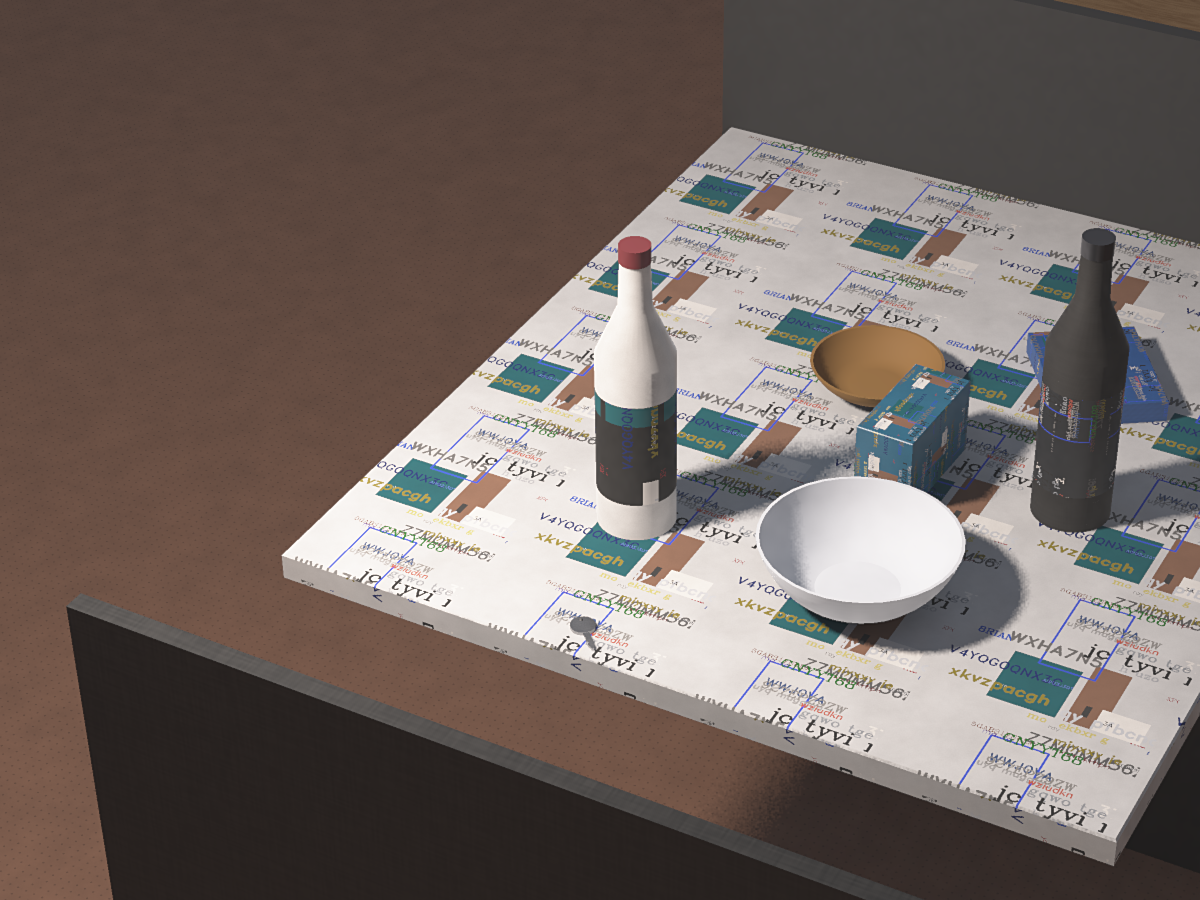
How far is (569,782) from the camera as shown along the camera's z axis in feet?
6.976

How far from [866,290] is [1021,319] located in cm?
16.9

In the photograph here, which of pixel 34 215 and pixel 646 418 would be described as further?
pixel 34 215

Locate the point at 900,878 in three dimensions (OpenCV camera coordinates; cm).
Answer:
(38.1, 54.3, 350.0)

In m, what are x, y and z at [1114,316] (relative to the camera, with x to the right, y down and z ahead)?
(0.464, -0.120, 2.493)

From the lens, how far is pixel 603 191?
492.4 centimetres

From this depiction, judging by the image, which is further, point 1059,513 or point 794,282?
point 794,282

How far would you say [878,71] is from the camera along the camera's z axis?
3.110m

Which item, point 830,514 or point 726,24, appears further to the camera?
point 726,24

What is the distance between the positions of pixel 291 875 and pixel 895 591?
60.6 cm

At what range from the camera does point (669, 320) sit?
9.547 feet

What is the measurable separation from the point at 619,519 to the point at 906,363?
0.405 metres

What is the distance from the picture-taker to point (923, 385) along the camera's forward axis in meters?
2.658

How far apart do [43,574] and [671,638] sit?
1.787 m

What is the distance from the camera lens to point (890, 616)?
2449mm

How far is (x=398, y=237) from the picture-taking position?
480.3 cm

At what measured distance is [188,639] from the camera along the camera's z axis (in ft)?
7.462
